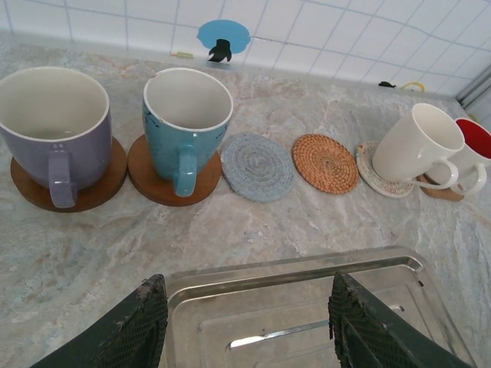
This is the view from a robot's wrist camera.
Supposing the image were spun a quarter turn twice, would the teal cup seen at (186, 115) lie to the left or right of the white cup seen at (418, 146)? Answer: right
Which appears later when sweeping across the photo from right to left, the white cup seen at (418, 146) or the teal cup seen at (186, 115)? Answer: the teal cup
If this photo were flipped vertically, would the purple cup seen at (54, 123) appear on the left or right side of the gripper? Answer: left
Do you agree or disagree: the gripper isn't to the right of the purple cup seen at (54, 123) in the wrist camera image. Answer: disagree
